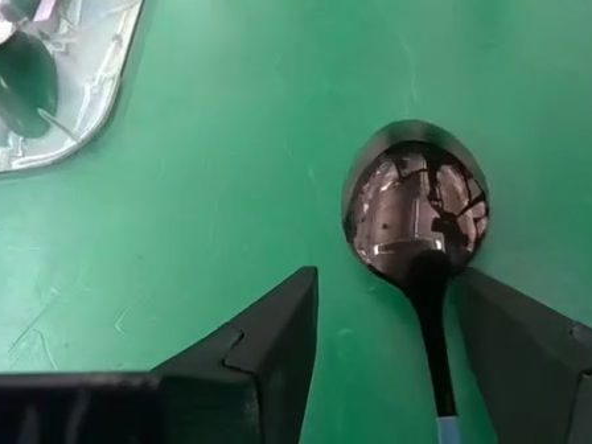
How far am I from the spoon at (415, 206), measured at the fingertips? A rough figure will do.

about 2 centimeters

